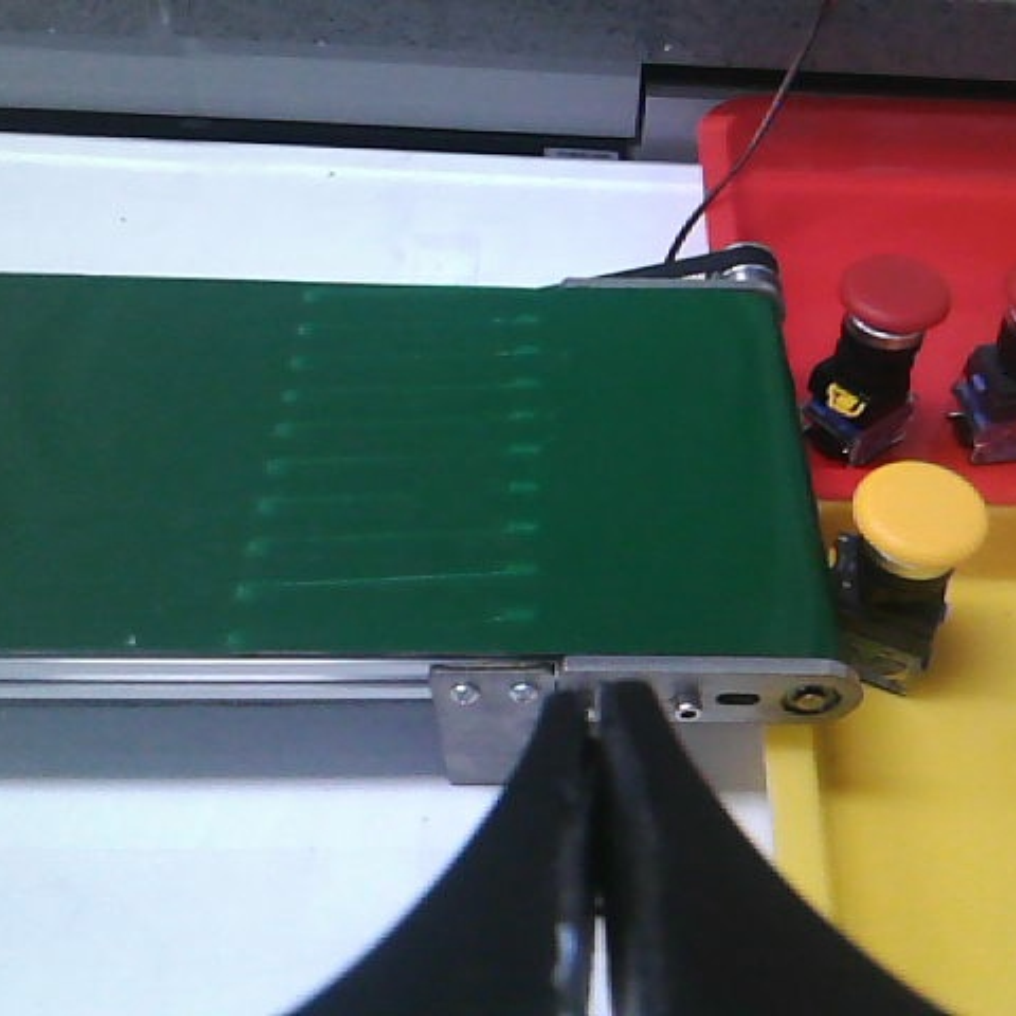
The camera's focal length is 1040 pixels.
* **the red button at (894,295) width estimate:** 36 mm.
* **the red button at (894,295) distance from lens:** 355 mm.
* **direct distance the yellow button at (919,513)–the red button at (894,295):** 94 mm.
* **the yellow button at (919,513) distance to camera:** 296 mm.
